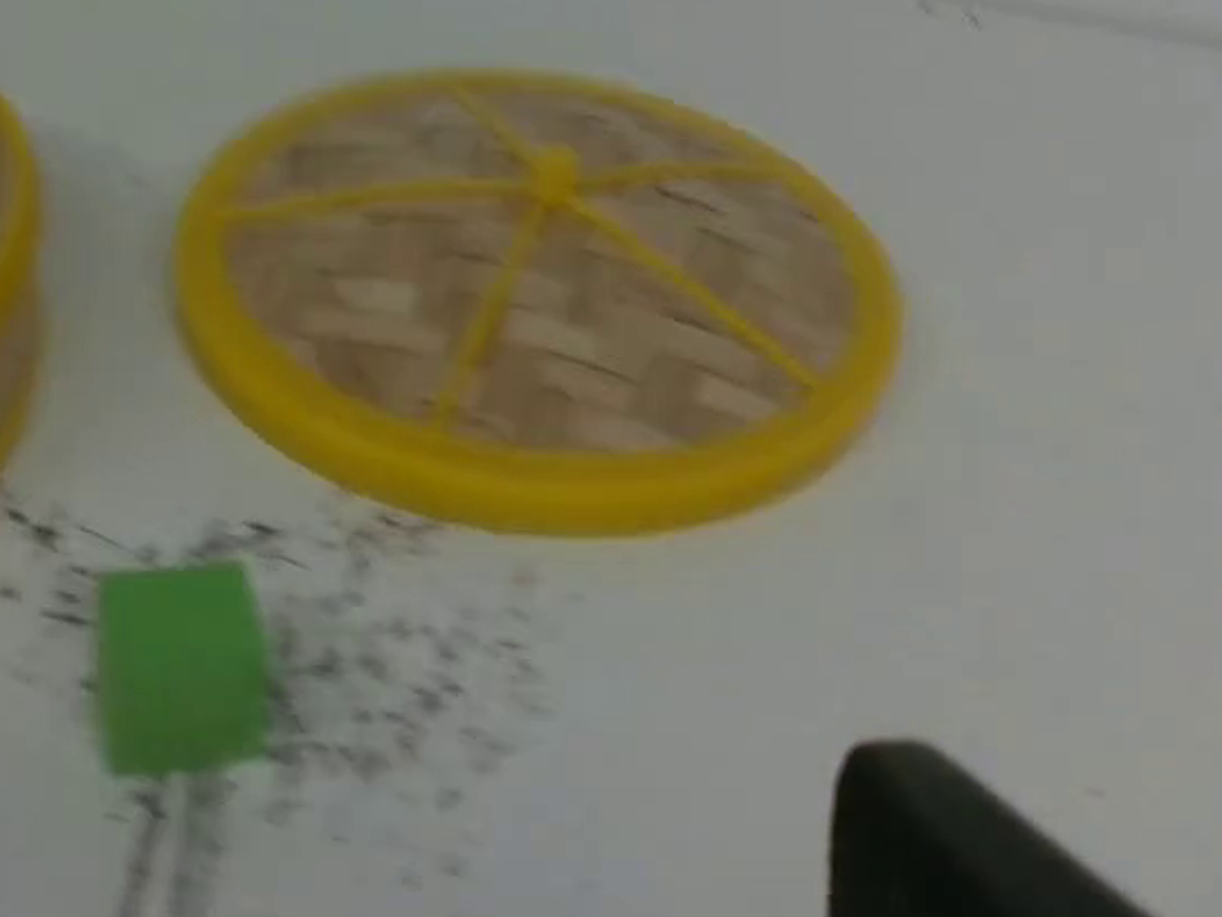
Prompt: Am I right that the green cube at 183,648 is wider than 2 cm? Yes or no?
Response: yes

Prompt: quick check: the lid at 542,306 or the green cube at 183,648 closer to cam? Tell me briefly.
Response: The green cube, by the look of it.

Prompt: What's the length of the vector from the lid at 542,306 to the green cube at 183,648? Tell me briefly.
Response: 16.9 cm

